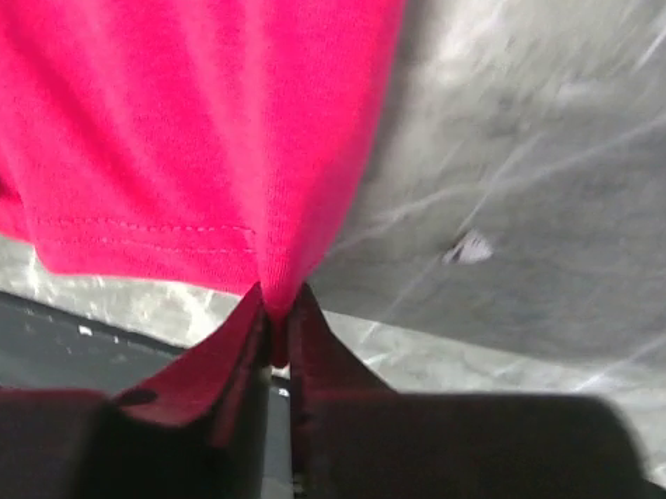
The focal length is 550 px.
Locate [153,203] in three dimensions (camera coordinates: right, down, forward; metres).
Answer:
(-0.045, -0.011, 0.136)

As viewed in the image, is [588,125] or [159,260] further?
[159,260]

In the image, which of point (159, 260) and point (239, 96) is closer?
point (239, 96)

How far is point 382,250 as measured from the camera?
0.434ft

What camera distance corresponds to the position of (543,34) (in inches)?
3.53

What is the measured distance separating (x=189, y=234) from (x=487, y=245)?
0.072 meters

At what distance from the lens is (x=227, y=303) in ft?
0.544

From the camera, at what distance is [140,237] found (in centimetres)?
14.3

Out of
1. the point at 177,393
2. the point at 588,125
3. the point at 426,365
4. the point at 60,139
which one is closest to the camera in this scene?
the point at 177,393

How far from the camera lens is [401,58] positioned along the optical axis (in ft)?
0.325

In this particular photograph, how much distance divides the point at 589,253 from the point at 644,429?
0.205 feet

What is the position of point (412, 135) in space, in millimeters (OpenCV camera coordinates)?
(16, -23, 109)

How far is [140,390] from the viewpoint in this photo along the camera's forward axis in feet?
0.258

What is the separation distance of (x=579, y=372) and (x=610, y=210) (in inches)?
1.99

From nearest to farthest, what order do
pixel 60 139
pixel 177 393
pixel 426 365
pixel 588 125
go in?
pixel 177 393, pixel 588 125, pixel 60 139, pixel 426 365

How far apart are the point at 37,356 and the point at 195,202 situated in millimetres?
144

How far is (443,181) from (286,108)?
36 mm

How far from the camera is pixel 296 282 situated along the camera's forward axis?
0.415 ft

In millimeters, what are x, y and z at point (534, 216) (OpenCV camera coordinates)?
(41, -7, 114)

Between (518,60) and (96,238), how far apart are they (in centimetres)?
11.3

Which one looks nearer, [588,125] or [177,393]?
[177,393]

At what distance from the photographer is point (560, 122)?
0.099 m

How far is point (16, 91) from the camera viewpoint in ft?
0.395
